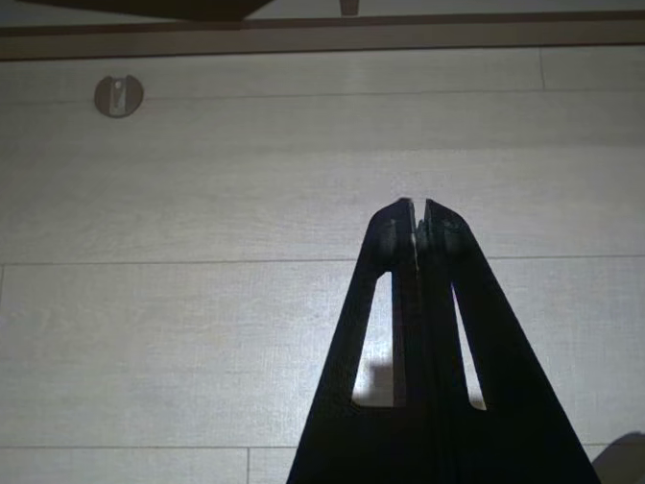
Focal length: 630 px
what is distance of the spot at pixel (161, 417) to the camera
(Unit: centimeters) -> Roughly 67.5 cm from the viewpoint.
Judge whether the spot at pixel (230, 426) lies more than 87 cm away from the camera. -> No.
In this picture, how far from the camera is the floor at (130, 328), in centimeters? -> The depth is 69.8 cm.
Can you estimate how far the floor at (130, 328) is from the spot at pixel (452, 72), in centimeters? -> The distance is about 46.5 cm.
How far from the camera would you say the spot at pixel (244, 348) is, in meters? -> About 0.681 m.
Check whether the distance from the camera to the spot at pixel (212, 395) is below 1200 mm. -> Yes.
